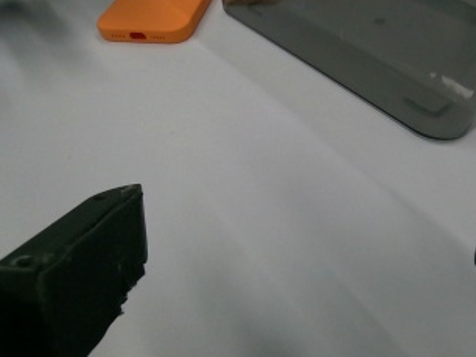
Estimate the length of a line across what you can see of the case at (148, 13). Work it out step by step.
Real size ~ 8.1 cm
Endpoints: (103, 13), (204, 13)
Size in the image = 204 - 103 = 101 px
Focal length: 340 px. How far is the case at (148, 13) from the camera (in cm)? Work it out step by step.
Depth = focal length * real size / size in the image = 340 * 8.1 / 101 = 27.3 cm
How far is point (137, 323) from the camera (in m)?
0.129
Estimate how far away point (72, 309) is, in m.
0.061
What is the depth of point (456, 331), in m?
0.123
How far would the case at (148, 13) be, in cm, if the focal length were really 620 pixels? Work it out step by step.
Depth = focal length * real size / size in the image = 620 * 8.1 / 101 = 49.7 cm
